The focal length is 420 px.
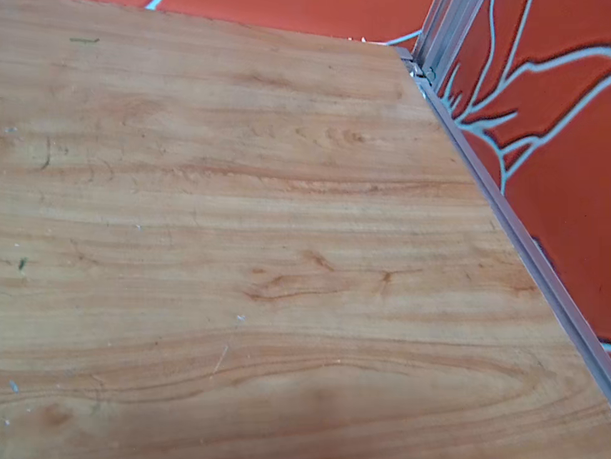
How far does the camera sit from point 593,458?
0.645ft

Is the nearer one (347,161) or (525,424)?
(525,424)

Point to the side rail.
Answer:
(575, 312)

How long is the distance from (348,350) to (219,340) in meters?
0.06

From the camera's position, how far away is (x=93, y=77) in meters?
0.30

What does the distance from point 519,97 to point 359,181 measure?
0.19 metres

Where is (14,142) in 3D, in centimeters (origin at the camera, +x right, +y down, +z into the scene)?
(-16.7, -4.6, 23.6)

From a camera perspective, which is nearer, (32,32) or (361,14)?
(32,32)

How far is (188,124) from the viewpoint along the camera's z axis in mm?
286

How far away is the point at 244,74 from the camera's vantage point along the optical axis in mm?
349

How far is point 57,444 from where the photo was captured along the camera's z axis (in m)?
0.14

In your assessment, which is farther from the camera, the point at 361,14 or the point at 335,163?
the point at 361,14

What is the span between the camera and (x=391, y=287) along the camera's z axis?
0.23 metres

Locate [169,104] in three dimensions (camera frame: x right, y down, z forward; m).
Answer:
(-0.096, -0.080, 0.296)

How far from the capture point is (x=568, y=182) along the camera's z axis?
335mm

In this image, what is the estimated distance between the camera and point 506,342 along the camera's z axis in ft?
0.76

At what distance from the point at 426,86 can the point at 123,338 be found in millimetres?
397

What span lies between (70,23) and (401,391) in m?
0.35
